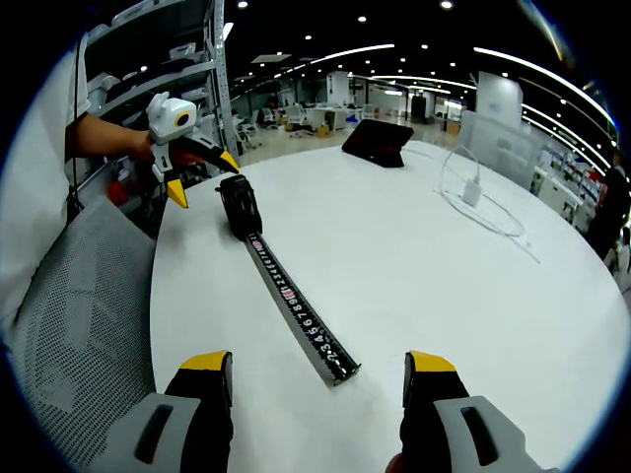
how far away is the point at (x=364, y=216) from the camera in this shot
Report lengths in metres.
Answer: That's 0.329 metres.
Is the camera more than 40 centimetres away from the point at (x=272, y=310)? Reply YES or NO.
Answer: NO.
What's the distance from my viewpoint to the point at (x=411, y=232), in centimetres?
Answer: It's about 29.5 centimetres away.
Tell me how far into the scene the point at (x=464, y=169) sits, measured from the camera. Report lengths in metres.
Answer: Looks like 0.538 metres.
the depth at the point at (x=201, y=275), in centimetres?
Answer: That's 24.6 centimetres.
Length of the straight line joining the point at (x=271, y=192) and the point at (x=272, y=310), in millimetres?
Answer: approx 274 millimetres
